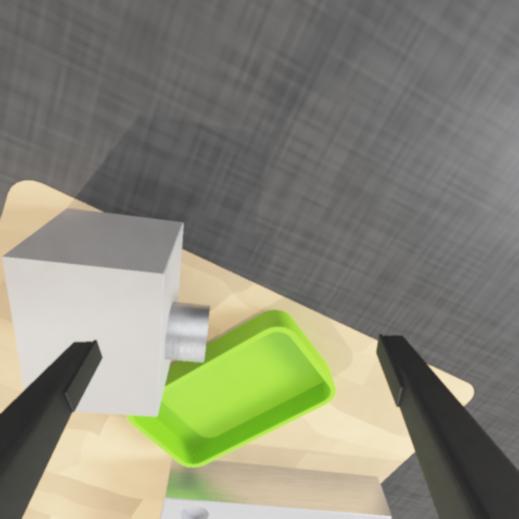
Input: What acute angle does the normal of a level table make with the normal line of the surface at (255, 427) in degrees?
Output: 90
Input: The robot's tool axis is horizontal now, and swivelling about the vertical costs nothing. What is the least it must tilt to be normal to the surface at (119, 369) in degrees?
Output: 90
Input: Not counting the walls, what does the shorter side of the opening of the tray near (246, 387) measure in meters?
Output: 0.06
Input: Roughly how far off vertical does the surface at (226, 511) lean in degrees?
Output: 90
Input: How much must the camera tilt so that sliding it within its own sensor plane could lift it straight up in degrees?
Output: 64
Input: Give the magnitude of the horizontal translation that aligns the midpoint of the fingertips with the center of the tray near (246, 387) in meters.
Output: 0.10
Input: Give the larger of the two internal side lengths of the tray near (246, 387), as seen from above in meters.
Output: 0.11
